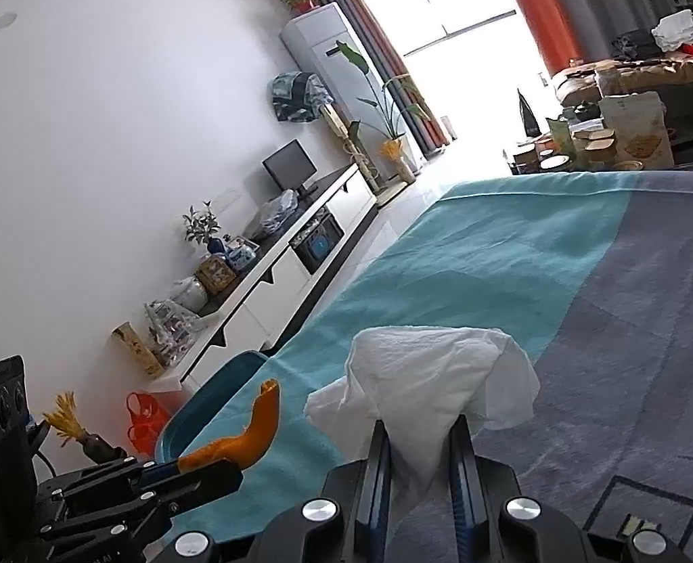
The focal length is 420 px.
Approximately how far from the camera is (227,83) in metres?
2.714

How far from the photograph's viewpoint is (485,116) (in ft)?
12.102

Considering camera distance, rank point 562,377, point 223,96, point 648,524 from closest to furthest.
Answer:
point 648,524, point 562,377, point 223,96

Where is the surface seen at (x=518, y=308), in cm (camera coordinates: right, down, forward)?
(10.1, 1.5, 23.0)

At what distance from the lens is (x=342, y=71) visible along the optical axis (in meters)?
3.221

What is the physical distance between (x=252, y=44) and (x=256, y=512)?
3.587m

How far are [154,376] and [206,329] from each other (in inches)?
13.20

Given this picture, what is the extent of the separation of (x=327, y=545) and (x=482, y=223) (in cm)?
31.5

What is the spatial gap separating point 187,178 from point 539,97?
304.5 cm

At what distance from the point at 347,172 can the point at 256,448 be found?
292.2 cm

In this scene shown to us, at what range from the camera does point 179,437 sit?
48.3 centimetres

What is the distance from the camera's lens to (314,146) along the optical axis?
331.1cm

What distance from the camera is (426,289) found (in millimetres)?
302

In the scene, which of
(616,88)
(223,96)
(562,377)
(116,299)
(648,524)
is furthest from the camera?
(223,96)

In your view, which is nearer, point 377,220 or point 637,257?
point 637,257

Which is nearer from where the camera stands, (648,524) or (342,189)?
(648,524)

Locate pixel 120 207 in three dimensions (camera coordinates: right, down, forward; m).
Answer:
(-1.184, -0.408, 1.918)

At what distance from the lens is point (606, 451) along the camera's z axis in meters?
0.130

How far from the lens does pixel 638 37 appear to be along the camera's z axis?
1.948 m

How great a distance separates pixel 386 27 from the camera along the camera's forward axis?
3.433m

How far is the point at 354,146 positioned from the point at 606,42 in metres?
2.325

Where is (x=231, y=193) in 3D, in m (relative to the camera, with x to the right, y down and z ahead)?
(-0.735, -0.564, 2.543)

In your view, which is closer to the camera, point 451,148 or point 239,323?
point 239,323
